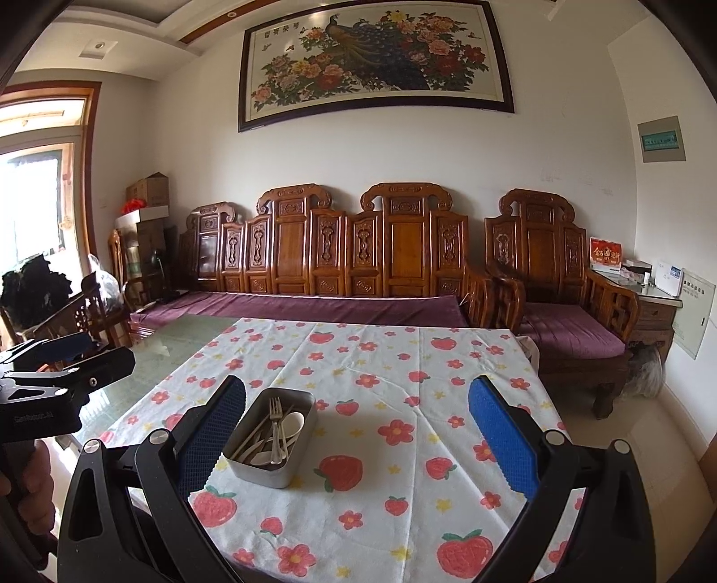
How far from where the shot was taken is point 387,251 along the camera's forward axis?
1.536 metres

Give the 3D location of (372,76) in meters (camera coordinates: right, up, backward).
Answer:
(0.093, 1.379, -1.266)

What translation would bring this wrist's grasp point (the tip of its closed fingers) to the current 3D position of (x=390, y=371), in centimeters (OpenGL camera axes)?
(8.3, -14.0, -55.7)

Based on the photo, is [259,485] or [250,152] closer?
[259,485]

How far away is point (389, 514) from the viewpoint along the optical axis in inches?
12.59

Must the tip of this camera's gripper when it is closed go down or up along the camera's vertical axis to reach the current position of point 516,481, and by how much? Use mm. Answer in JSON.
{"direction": "down", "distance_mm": 23}

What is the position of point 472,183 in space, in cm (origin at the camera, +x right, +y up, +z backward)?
(66.7, 68.9, -139.0)

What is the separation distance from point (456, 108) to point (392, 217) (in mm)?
809

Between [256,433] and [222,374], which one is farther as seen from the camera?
[222,374]

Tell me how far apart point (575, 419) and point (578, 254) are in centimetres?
101.2

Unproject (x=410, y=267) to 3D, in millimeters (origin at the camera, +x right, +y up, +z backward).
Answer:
(298, 196, -1517)

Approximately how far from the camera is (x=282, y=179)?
1.629 metres

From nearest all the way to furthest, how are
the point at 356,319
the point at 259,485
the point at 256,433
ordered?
the point at 259,485, the point at 256,433, the point at 356,319

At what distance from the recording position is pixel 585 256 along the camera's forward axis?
4.066 ft

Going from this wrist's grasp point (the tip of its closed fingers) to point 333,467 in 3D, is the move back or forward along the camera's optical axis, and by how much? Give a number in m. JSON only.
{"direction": "forward", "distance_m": 0.283}

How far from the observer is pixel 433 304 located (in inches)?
54.44

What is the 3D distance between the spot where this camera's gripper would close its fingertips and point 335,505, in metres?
0.347

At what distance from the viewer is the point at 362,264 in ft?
5.176

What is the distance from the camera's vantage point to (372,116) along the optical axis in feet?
4.541

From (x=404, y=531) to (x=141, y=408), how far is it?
2.159 feet

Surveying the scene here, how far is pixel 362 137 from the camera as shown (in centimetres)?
144.3

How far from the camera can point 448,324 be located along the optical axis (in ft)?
3.821

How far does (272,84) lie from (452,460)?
215.8 cm

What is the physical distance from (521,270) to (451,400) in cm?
115.4

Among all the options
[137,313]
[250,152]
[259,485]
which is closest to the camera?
[259,485]

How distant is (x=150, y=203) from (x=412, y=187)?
200.8 centimetres
